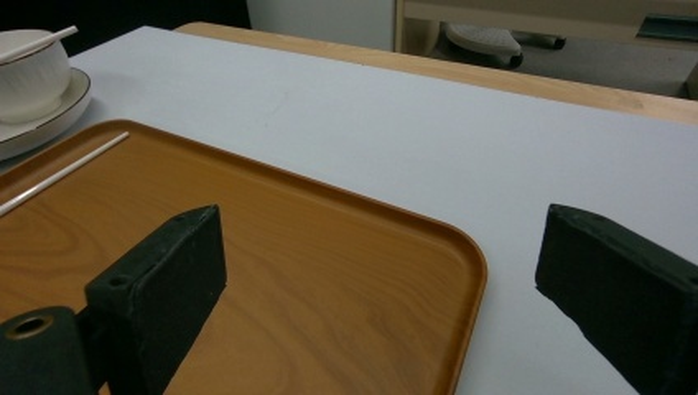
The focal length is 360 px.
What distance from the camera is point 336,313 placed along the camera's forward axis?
0.670 feet

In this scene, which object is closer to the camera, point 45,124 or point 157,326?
point 157,326

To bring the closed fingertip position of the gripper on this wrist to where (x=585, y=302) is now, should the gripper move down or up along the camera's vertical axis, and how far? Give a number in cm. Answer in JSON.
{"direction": "down", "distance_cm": 1.8}

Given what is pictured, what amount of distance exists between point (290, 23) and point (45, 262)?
149.5 centimetres

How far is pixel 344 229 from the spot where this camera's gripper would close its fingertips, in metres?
0.139

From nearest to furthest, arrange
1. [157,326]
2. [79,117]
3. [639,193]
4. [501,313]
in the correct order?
[157,326]
[501,313]
[639,193]
[79,117]

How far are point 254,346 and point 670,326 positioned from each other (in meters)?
0.178

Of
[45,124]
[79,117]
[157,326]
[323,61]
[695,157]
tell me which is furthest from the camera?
[323,61]

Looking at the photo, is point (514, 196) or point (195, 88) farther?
point (195, 88)

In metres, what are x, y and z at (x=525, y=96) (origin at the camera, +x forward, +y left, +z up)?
(0.373, -0.186, 0.106)

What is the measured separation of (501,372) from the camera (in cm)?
17.9

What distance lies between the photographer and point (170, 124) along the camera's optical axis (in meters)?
0.364

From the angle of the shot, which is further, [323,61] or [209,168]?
[323,61]

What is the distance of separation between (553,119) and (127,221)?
1.246ft

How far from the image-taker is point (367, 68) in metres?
0.435

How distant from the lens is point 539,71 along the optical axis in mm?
1548

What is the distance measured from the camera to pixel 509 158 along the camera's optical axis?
0.984 feet

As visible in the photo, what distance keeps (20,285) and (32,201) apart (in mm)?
90

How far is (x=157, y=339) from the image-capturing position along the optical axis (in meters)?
0.064

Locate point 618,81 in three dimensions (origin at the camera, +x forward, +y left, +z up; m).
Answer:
(1.462, -1.111, 0.477)

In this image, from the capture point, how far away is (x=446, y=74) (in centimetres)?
43.9

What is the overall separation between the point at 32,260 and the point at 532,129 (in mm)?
409

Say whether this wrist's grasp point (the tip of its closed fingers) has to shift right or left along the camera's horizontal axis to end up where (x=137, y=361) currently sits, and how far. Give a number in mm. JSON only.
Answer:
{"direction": "left", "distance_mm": 44}

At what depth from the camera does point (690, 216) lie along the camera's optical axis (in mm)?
246

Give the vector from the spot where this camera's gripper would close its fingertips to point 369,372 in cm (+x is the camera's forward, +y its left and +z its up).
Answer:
(6.8, -0.2, -8.2)

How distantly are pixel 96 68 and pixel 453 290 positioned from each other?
530 mm

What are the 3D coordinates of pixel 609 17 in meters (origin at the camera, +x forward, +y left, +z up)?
(1.063, -0.782, 0.538)
